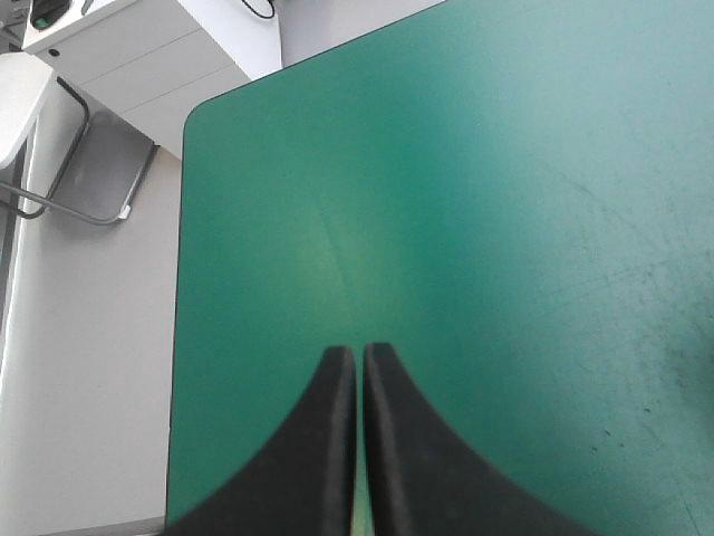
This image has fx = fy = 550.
> What's the distance between pixel (146, 85) and pixel (64, 362)?
Options: 1.0 m | 0.1 m | 0.2 m | 0.5 m
1.0 m
> Out of pixel (64, 362) and pixel (146, 85), which one is the farther away?
Options: pixel (146, 85) | pixel (64, 362)
pixel (64, 362)
